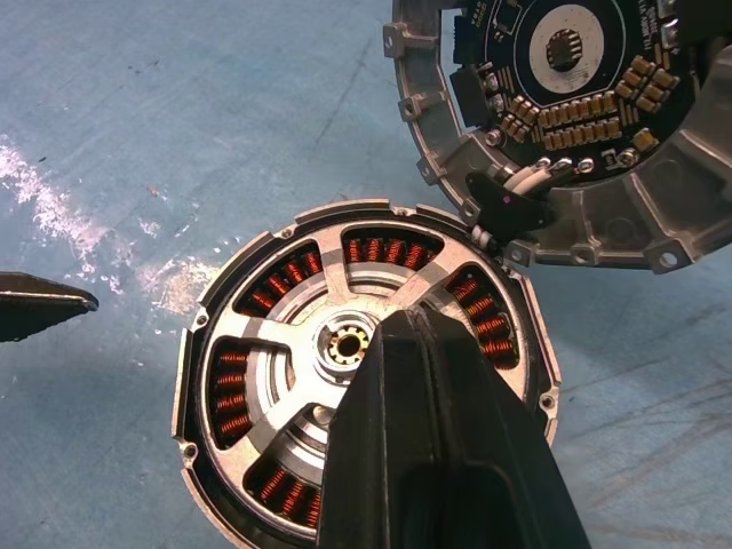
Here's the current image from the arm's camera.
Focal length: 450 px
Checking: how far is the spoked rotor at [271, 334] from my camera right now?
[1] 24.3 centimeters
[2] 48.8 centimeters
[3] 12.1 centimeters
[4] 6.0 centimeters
3
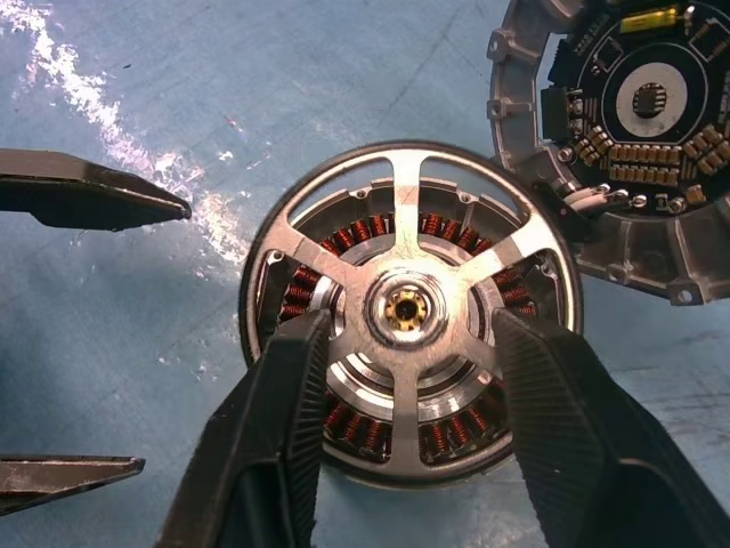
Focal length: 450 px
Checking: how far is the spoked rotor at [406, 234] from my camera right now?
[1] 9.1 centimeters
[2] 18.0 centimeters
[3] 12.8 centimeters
3
